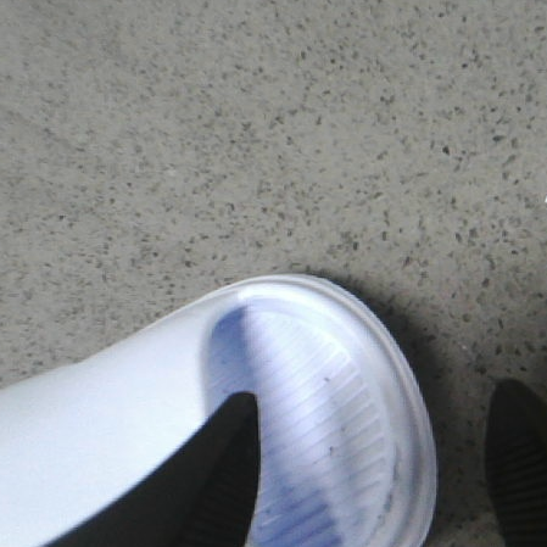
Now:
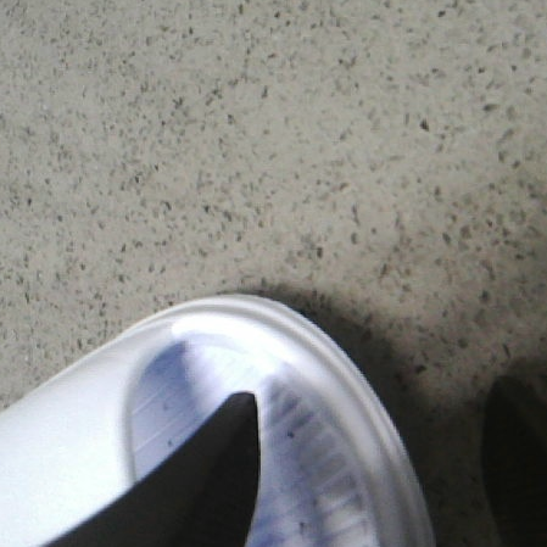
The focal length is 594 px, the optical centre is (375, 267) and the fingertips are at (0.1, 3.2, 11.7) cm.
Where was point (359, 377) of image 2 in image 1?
[388, 334]
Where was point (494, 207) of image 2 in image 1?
[497, 214]
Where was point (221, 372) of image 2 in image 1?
[273, 332]
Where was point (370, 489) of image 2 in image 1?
[389, 415]
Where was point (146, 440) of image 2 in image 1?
[212, 384]
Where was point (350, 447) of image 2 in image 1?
[375, 386]
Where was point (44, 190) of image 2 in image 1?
[126, 192]
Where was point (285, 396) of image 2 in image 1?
[324, 348]
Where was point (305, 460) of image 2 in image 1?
[337, 398]
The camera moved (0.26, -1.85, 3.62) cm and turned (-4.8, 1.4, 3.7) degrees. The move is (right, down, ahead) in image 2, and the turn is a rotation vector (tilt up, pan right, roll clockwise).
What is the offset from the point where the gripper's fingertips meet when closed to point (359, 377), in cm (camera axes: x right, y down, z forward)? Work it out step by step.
In image 1: (388, 334)
Lens distortion: small
With the camera's turn undone = (388, 334) rotated by (4.8, -1.4, -3.7) degrees = (376, 283)
Parallax in y = 283 - 377 = -94 px
Pixels from centre = 283 - 267 = 16 px
Depth = (focal length * move down - pixels from centre * move ahead) / parallax = (594 * (-1.85) - 16 * 3.62) / (-94) = (-1098.9 - 57.92) / (-94) = -1156.82 / (-94) = 12.3 cm
Right of the camera = (x - centre x) * depth / focal length = (359 - 375) * 12.3 / 594 = -0.3 cm
Down from the camera = (y - centre y) * depth / focal length = (377 - 267) * 12.3 / 594 = 2.3 cm
From the fingertips = (right, down, depth) - fingertips = (-0.3, 2.3, 12.3) - (0.1, 3.2, 11.7) = (-0.4, -0.9, 0.6) cm
Is that point where the fingertips would close? maybe
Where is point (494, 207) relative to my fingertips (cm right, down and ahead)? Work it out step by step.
In image 1: (497, 214)
Lens distortion: small
With the camera's turn undone = (497, 214) rotated by (4.8, -1.4, -3.7) degrees = (478, 156)
Parallax in y = 156 - 207 = -51 px
Pixels from centre = 156 - 267 = -111 px
Depth = (focal length * move down - pixels from centre * move ahead) / parallax = (594 * (-1.85) - (-111) * 3.62) / (-51) = (-1098.9 - (-401.82)) / (-51) = -697.08 / (-51) = 13.7 cm
Right of the camera = (x - centre x) * depth / focal length = (494 - 375) * 13.7 / 594 = 2.7 cm
Down from the camera = (y - centre y) * depth / focal length = (207 - 267) * 13.7 / 594 = -1.4 cm
From the fingertips = (right, down, depth) - fingertips = (2.7, -1.4, 13.7) - (0.1, 3.2, 11.7) = (2.6, -4.6, 2.0) cm
Is that point where the fingertips would close? no
